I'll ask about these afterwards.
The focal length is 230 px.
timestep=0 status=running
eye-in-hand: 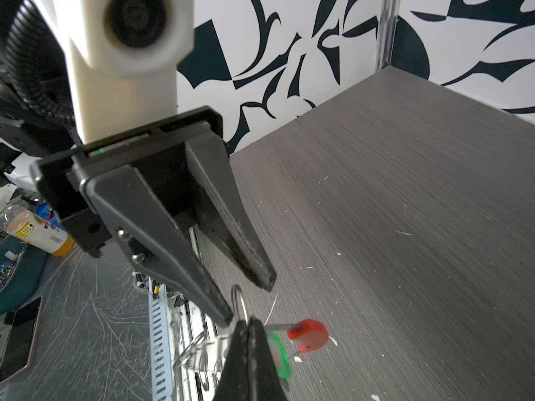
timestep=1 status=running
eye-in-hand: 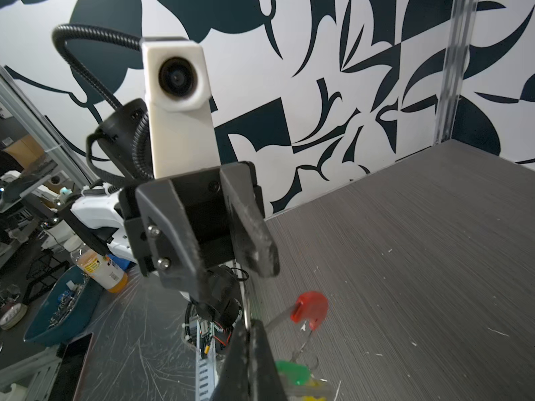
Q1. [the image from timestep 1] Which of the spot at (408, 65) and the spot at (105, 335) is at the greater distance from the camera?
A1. The spot at (408, 65) is the more distant one.

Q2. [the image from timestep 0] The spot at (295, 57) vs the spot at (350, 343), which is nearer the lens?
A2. The spot at (350, 343) sits closer.

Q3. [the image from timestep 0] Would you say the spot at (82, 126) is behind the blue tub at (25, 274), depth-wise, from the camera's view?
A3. No.

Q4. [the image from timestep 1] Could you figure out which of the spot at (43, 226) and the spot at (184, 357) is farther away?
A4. I think the spot at (43, 226).

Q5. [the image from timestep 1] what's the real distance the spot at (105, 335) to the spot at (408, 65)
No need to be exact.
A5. Roughly 1049 millimetres.

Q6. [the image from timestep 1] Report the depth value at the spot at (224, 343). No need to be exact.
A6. Around 442 millimetres.

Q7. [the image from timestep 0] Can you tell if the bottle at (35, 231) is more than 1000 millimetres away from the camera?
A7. No.

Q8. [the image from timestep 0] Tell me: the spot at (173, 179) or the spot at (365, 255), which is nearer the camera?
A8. The spot at (173, 179) is nearer the lens.

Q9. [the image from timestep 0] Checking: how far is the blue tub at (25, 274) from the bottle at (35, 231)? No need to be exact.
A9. About 114 millimetres, straight-line.

